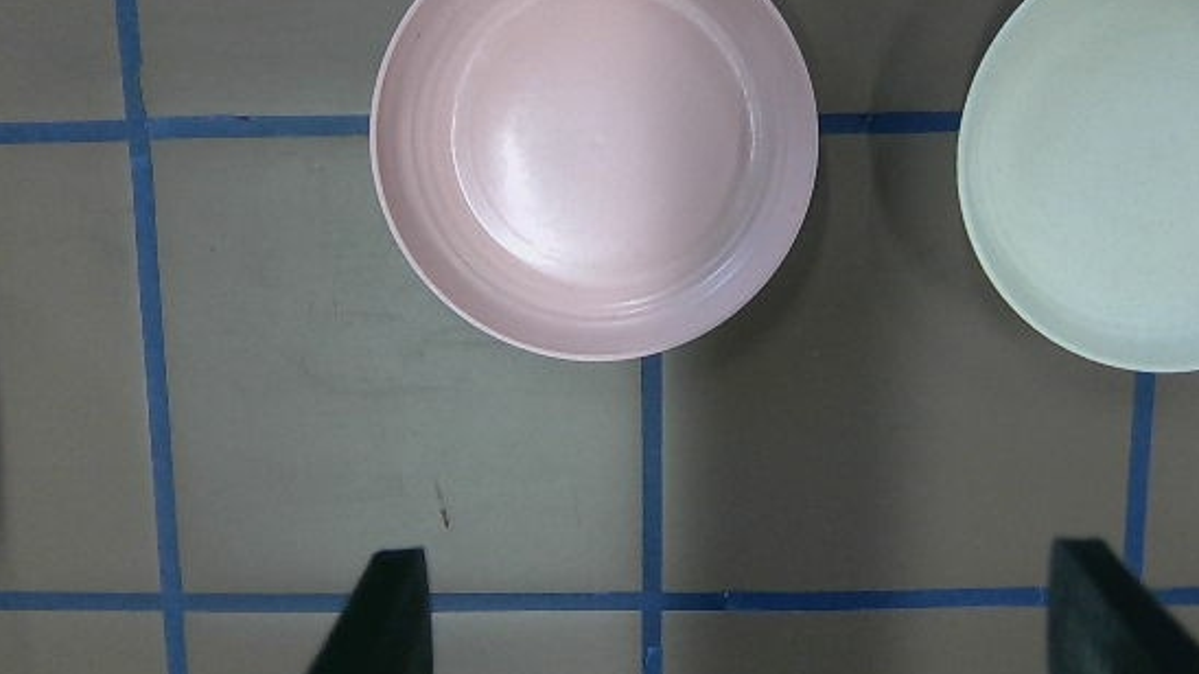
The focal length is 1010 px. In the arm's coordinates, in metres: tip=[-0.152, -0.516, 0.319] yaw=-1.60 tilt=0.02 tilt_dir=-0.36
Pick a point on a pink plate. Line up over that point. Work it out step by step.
Pink plate: pixel (594, 134)
Spot straight below the gripper: (679, 261)
Gap right in the image ≈ -0.039 m
Gap up in the image ≈ 0.061 m
Image right, in the arm's axes = (cos(yaw), sin(yaw)) = (cos(-1.60), sin(-1.60)) = (-0.029, -1.000)
Image up, in the arm's axes = (-sin(yaw), cos(yaw)) = (1.000, -0.029)
Move = gap right * image right + gap up * image up = -0.039 * (-0.029, -1.000) + 0.061 * (1.000, -0.029) = (0.062, 0.037) m
Target = tip + move = (-0.152, -0.516) + (0.062, 0.037) = (-0.090, -0.479) m
Distance to move = sqrt(0.062^2 + 0.037^2) = 0.072 m
Already lined up (within 0.02 m)? 0.072 >= 0.02, so no
